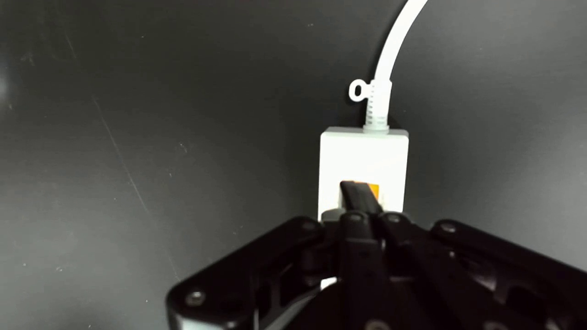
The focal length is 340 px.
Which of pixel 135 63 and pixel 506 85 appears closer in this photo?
pixel 506 85

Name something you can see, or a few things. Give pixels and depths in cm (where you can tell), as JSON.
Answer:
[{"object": "adapter", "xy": [362, 158], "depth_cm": 18.7}, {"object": "orange switch", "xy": [374, 188]}, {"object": "white cable", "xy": [394, 46]}]

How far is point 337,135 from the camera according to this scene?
0.190 meters

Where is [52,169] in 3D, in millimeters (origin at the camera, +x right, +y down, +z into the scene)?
(-221, 3, 307)

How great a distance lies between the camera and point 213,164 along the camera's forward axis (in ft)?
0.857

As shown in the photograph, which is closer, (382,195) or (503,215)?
(382,195)

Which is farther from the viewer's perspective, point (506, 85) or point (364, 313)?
point (506, 85)

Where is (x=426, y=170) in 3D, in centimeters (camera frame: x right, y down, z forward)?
(8.6, 0.2, 22.0)

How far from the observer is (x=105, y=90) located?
27.3 centimetres

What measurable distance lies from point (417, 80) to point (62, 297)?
38.9 centimetres

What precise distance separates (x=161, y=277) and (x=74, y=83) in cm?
18.2

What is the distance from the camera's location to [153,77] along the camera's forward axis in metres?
0.259

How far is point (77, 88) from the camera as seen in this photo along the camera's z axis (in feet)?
0.919

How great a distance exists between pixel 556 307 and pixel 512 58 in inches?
6.02

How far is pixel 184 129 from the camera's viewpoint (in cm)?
26.2

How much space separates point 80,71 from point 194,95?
106mm

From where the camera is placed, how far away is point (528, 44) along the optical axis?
190mm

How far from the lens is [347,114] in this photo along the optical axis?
226mm
